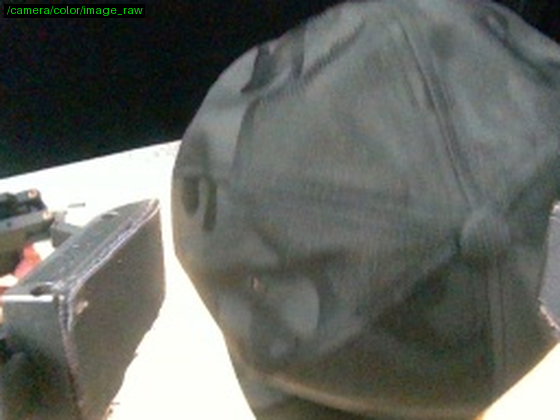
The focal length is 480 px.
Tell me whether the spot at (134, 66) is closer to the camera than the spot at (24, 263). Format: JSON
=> {"estimate": false}
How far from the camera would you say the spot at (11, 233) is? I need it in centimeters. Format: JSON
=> {"estimate_cm": 31.5}
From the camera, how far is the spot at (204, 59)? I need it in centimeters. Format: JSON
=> {"estimate_cm": 117.7}
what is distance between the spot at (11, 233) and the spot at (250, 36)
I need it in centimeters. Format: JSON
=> {"estimate_cm": 97.8}
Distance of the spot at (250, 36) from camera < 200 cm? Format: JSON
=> {"estimate": true}
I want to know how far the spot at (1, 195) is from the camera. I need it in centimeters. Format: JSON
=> {"estimate_cm": 33.2}
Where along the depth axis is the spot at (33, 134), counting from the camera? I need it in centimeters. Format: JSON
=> {"estimate_cm": 114.6}
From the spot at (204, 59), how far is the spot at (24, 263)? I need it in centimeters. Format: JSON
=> {"estimate_cm": 94.5}
